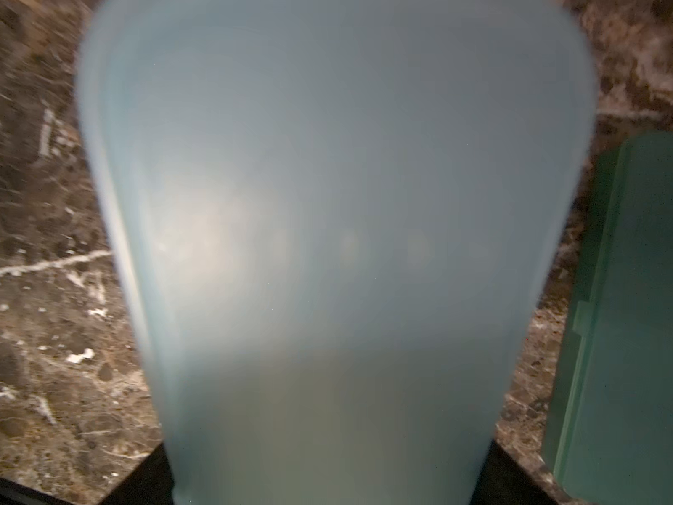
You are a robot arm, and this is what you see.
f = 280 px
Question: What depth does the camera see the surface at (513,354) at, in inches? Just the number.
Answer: 7.6

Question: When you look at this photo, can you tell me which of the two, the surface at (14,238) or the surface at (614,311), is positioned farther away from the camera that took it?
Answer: surface at (14,238)

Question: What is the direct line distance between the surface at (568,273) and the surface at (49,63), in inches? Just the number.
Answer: 17.1

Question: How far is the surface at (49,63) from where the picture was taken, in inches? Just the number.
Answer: 9.3

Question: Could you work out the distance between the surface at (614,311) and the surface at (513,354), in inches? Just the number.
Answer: 2.3

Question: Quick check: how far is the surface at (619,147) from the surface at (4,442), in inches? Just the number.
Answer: 22.2

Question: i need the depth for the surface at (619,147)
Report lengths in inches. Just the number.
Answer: 7.0

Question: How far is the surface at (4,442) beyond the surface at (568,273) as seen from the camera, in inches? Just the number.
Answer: 3.0

